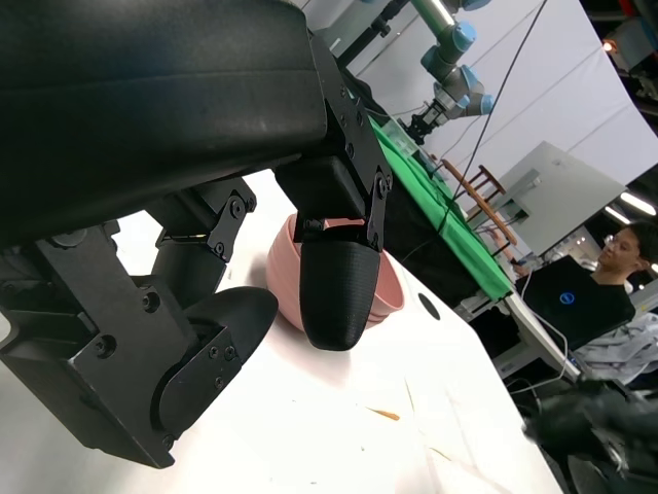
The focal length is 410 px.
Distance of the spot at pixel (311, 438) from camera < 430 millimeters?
Yes.
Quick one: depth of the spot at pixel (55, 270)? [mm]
The spot at pixel (55, 270) sits about 68 millimeters away.
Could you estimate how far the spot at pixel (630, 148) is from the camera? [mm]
2389 millimeters from the camera.
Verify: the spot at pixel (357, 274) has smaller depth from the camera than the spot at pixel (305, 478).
Yes.
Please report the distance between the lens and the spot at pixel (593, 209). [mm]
1442 millimeters, roughly.
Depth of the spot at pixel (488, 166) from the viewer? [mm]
Somewhere near 2402 millimeters.
